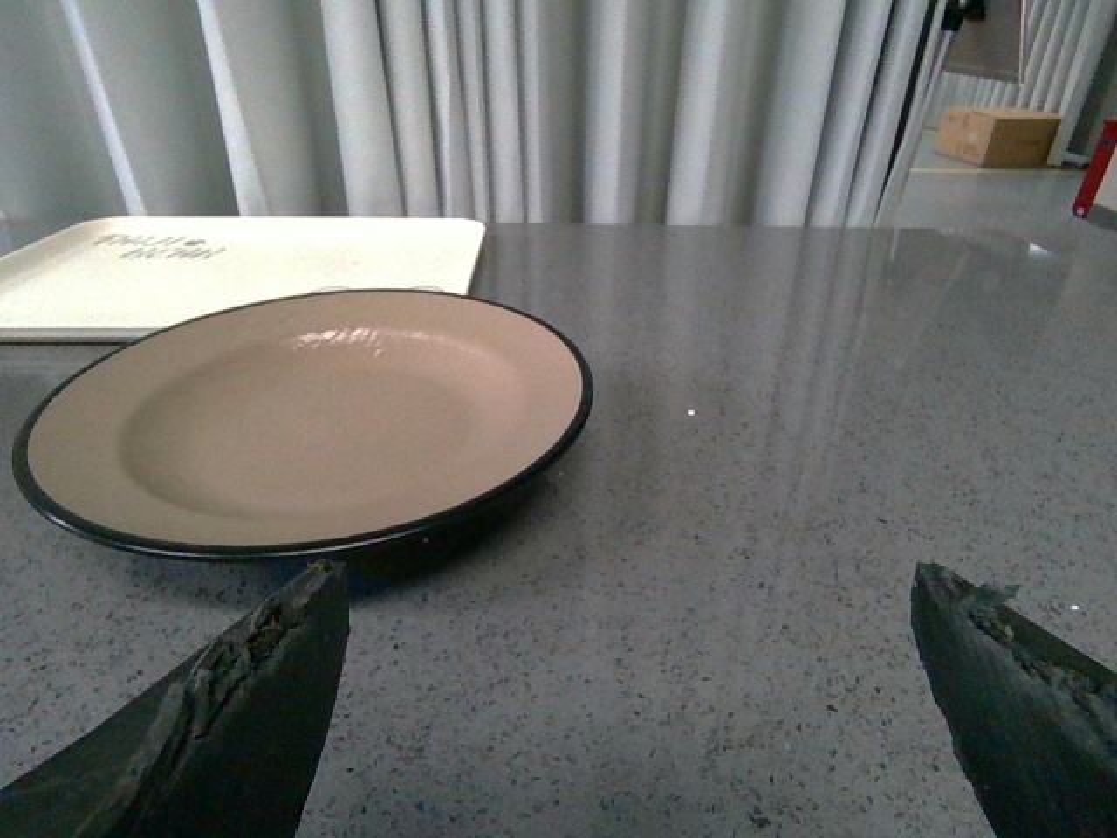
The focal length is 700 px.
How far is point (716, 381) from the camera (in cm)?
41.1
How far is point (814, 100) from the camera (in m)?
0.661
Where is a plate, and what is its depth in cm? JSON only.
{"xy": [316, 426], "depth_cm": 32.0}
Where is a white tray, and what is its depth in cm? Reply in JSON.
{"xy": [110, 278], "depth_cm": 55.7}
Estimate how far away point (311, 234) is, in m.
0.661
